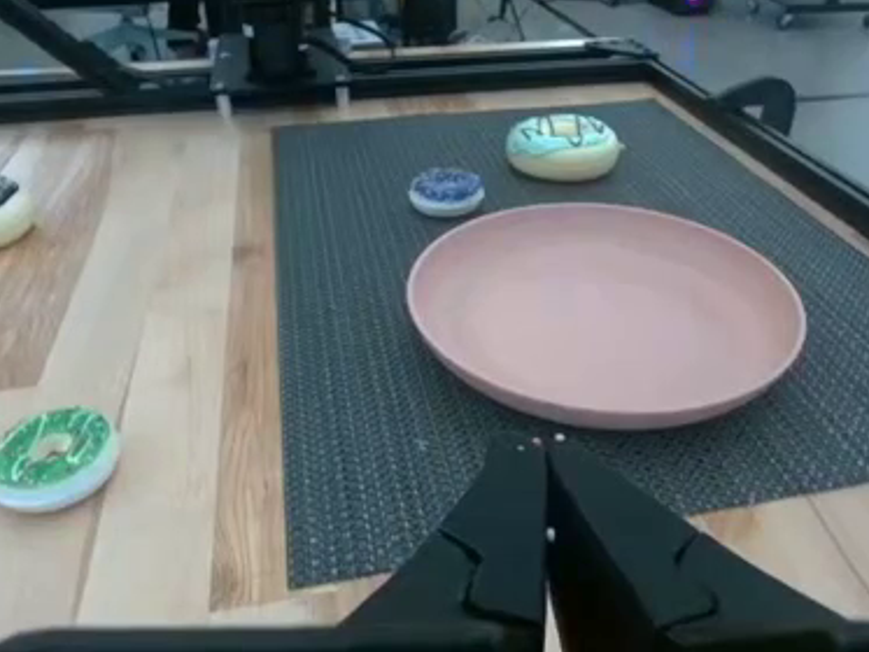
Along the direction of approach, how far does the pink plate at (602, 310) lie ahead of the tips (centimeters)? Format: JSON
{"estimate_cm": 29}

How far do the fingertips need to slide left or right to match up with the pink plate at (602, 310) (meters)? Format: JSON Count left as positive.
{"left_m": -0.06}

